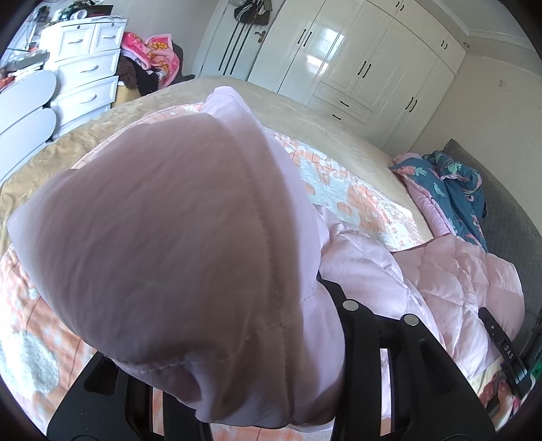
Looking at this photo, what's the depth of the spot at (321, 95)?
2.18 metres
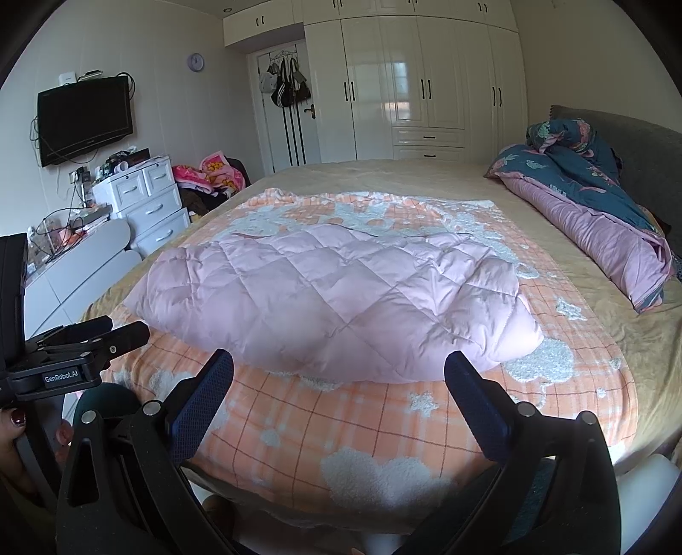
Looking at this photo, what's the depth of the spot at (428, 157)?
2.46 metres
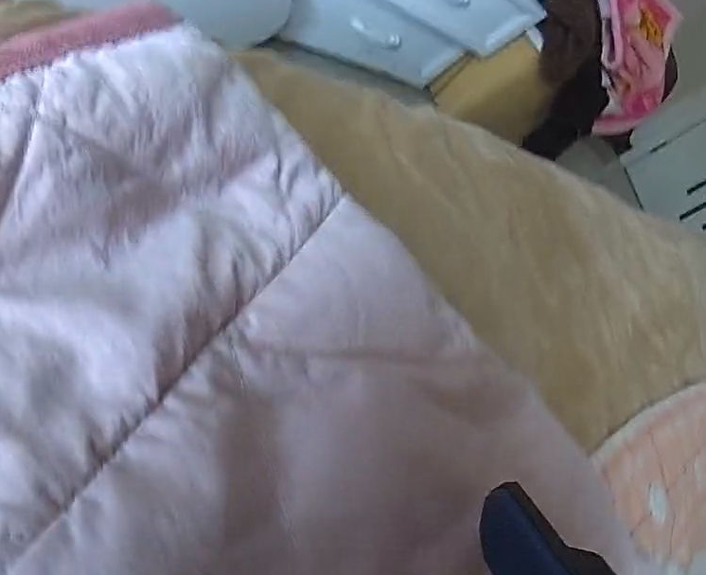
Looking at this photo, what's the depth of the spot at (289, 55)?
1.07 metres
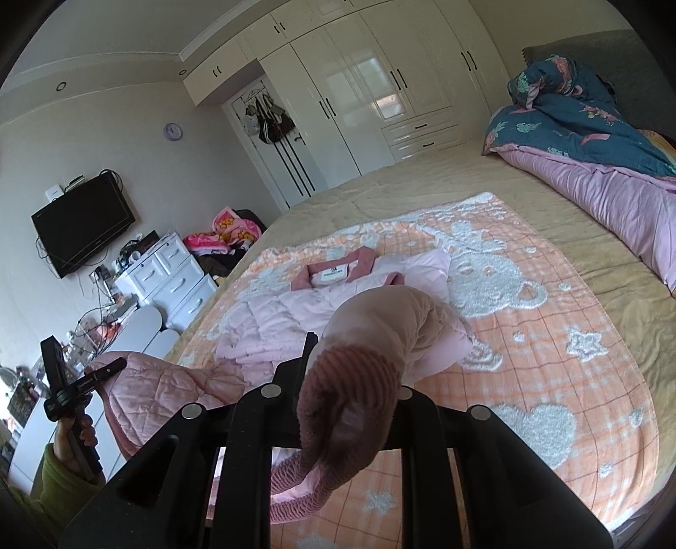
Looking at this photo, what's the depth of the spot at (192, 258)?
1.73 metres
